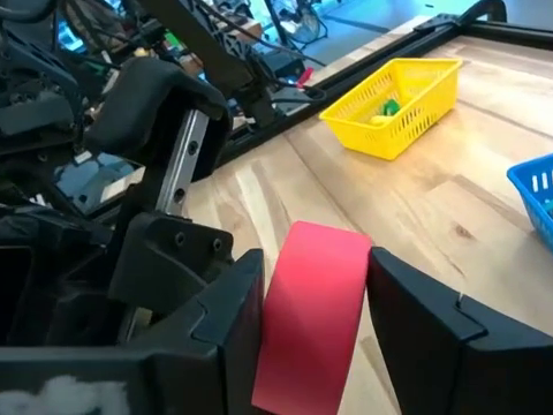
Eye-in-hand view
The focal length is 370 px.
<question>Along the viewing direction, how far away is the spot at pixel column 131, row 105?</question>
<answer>Approx. 13.1 cm</answer>
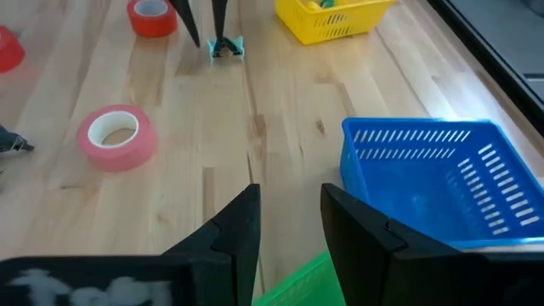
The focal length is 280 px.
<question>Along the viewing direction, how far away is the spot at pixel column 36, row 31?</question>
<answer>Approx. 34.8 cm</answer>
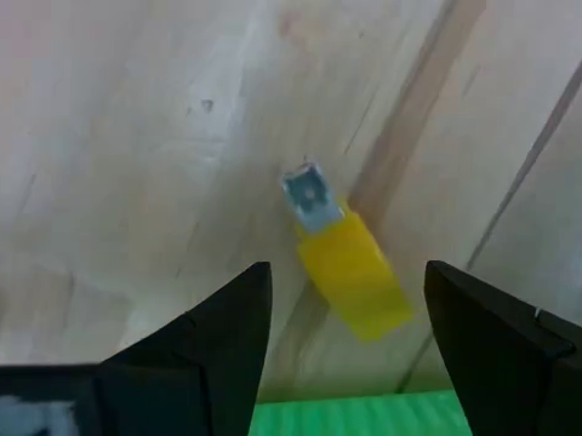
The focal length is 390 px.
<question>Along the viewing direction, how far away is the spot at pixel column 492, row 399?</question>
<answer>Approx. 7.8 cm</answer>
